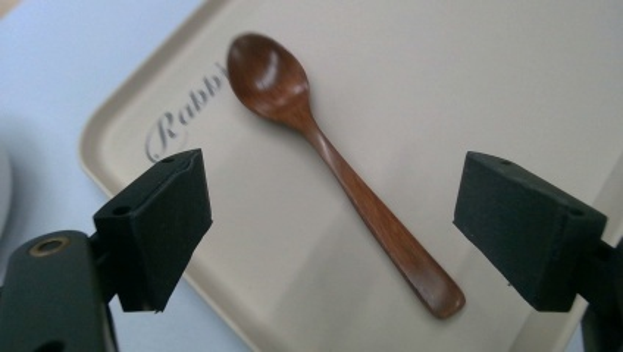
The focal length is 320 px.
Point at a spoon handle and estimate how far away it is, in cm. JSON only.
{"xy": [434, 285], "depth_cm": 13.1}
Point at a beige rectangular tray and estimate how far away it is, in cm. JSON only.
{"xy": [447, 78], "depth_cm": 17.2}
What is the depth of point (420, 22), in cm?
19.1
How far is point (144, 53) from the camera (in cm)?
24.5
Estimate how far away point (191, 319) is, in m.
0.15
